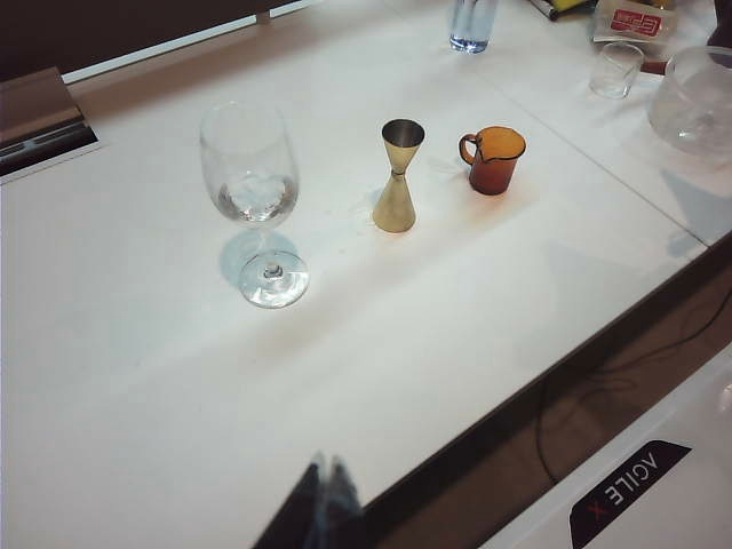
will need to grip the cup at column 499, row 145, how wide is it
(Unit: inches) 2.5 in
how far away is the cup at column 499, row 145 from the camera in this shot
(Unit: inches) 24.3 in
